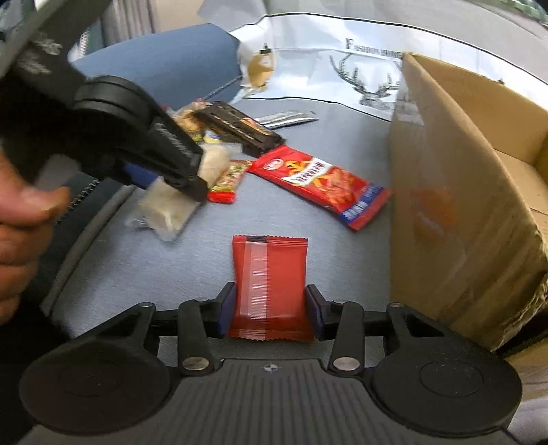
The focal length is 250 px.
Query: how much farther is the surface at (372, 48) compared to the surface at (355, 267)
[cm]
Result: The surface at (372, 48) is farther by 23.0 cm.
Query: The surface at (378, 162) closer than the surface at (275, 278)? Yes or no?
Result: no
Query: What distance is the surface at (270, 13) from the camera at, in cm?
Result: 41.9 cm or so.
